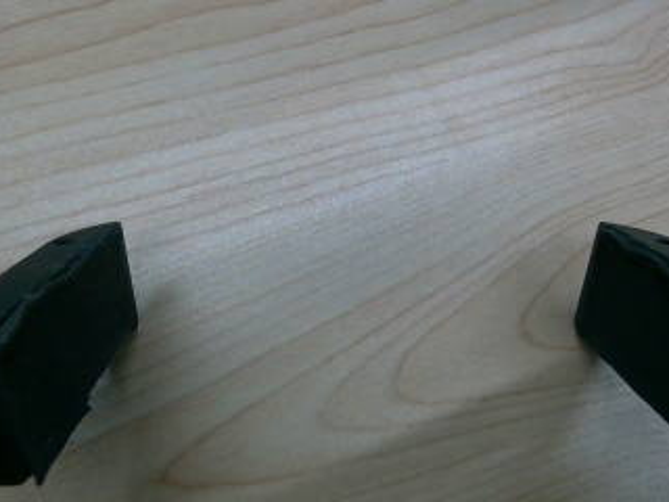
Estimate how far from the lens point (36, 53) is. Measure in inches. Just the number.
5.3
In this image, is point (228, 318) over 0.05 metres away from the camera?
yes
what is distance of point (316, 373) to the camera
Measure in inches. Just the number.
4.1
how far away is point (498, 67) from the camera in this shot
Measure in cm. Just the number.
14.1
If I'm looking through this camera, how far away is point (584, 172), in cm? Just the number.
12.8
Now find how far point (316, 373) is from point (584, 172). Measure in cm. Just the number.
9.3
